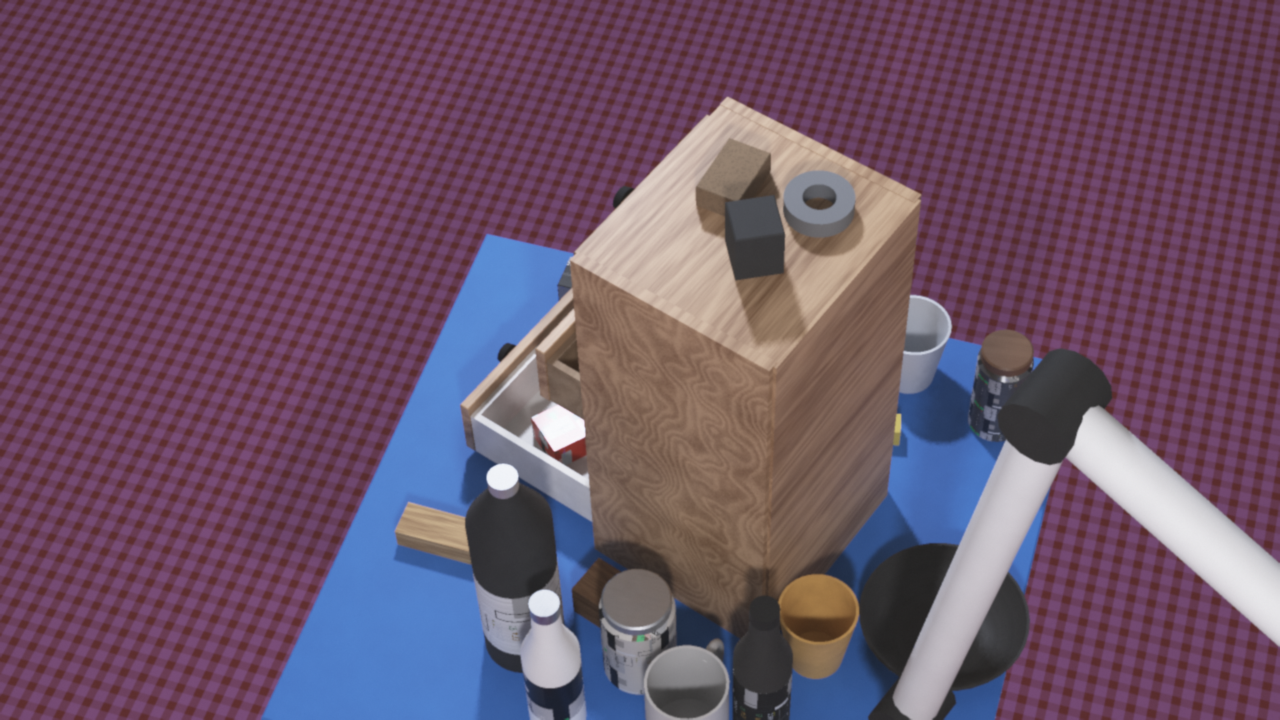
Determine the distance from the spot at pixel (162, 622) to the mug @ (688, 684).
A: 242 cm
B: 133 cm
B
I need to know: is the bottle @ (762, 666) over 100 cm from the camera?
A: Yes
B: No
A
How far into the scene is the block @ (433, 532), counting from the camera?
A: 237 cm
B: 114 cm
A
